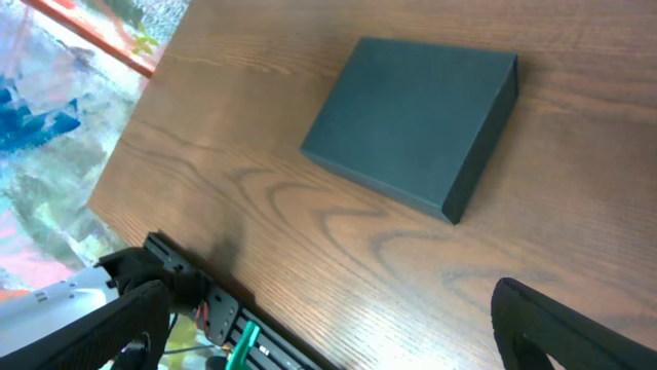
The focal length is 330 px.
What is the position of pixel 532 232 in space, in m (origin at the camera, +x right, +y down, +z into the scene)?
(0.223, 0.053, 0.356)

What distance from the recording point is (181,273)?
53.3 centimetres

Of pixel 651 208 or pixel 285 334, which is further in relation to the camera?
pixel 285 334

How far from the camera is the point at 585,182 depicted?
13.59 inches

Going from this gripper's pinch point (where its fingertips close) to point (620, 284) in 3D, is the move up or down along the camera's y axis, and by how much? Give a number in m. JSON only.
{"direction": "down", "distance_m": 0.059}

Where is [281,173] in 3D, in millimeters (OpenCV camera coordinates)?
(-73, -17, 562)

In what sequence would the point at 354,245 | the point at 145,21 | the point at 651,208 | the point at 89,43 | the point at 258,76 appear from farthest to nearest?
the point at 145,21 > the point at 89,43 > the point at 258,76 > the point at 354,245 > the point at 651,208

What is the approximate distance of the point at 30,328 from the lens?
13.70 inches

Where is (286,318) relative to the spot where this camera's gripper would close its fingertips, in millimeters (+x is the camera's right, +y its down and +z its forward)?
(-55, 158, 381)

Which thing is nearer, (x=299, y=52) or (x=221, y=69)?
(x=299, y=52)

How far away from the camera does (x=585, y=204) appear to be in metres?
0.340

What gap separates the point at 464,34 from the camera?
468mm

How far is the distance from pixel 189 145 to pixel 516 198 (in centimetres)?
62.7

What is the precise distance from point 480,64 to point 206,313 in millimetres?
512

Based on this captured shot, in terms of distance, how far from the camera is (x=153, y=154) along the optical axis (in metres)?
0.785

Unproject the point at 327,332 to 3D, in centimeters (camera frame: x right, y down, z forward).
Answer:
(0.3, 19.6, 43.8)

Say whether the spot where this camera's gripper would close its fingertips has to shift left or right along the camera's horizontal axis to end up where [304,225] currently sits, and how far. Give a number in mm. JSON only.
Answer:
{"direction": "left", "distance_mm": 32}

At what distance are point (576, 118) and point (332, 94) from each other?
0.286 meters

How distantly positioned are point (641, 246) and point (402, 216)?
0.232 metres

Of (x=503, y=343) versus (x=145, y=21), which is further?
(x=145, y=21)

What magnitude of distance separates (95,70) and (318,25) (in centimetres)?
61.3

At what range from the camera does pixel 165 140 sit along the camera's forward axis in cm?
77.7

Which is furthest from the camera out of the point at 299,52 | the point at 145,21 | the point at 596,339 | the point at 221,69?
the point at 145,21

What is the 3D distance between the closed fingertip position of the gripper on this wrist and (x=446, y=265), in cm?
33.3

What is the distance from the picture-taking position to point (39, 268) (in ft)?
2.873

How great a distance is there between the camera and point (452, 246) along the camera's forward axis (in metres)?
0.393

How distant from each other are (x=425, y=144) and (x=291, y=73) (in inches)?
14.26
